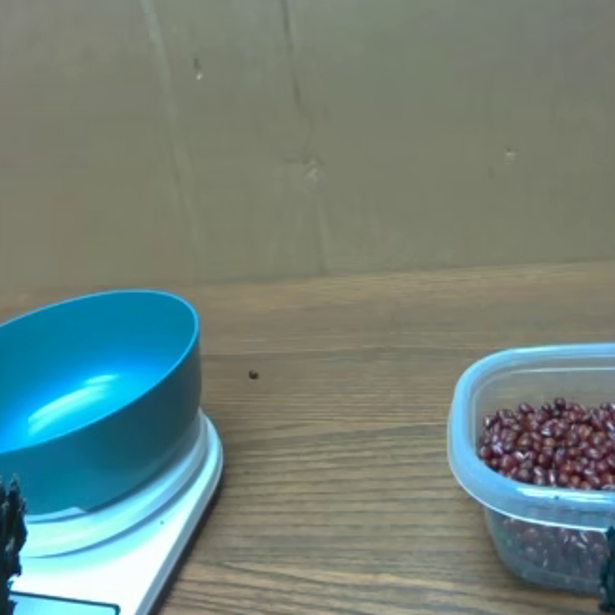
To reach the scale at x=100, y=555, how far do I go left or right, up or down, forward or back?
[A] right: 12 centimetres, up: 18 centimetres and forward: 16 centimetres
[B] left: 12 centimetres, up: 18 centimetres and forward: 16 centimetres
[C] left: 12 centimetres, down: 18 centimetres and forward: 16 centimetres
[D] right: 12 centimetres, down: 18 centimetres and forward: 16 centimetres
C
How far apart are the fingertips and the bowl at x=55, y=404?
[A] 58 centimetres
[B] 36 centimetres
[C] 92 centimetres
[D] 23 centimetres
B
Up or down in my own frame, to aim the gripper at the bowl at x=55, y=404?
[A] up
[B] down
B
